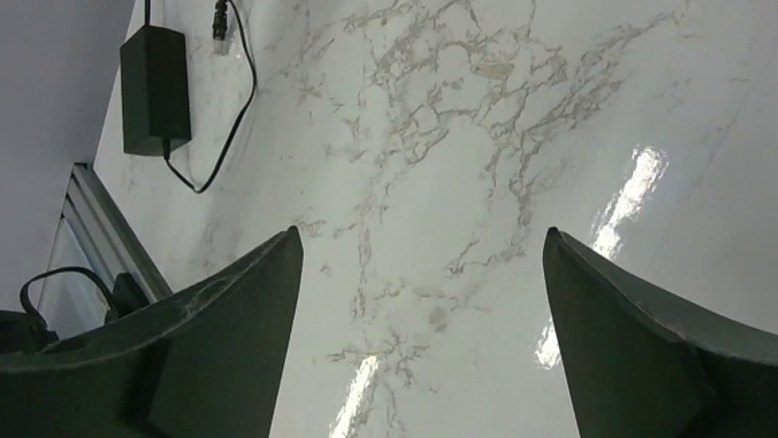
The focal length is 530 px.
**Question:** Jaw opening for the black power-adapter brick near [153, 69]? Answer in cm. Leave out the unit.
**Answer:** 6.1

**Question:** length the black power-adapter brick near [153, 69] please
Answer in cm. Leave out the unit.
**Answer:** 11.4

